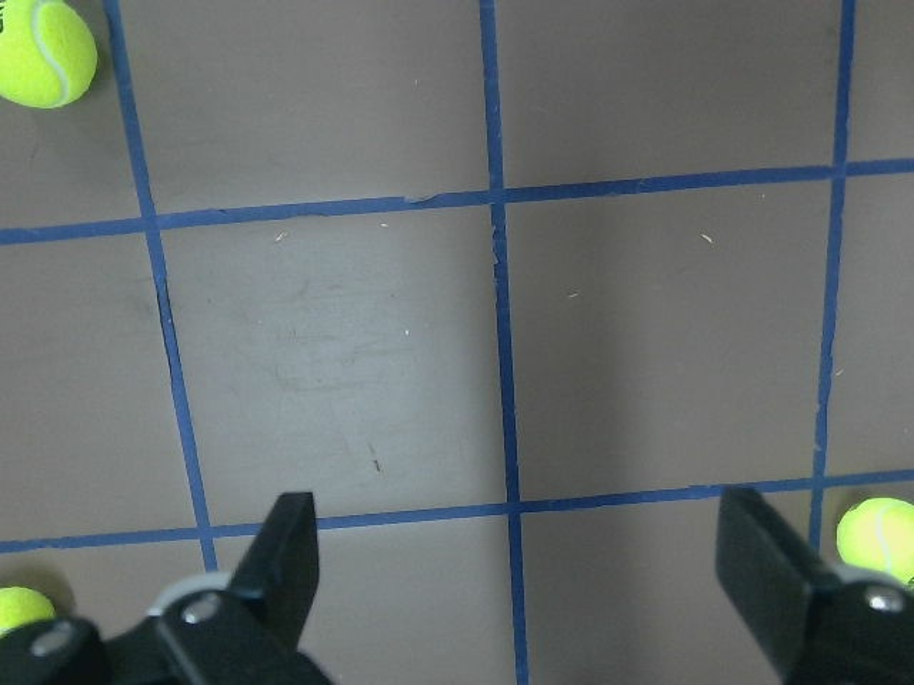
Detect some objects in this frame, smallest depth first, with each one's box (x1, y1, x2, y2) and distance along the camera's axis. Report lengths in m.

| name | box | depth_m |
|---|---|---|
| yellow tennis ball | [0, 0, 97, 108] | 0.378 |
| yellow tennis ball | [837, 498, 914, 584] | 0.485 |
| yellow tennis ball | [0, 587, 56, 636] | 0.490 |

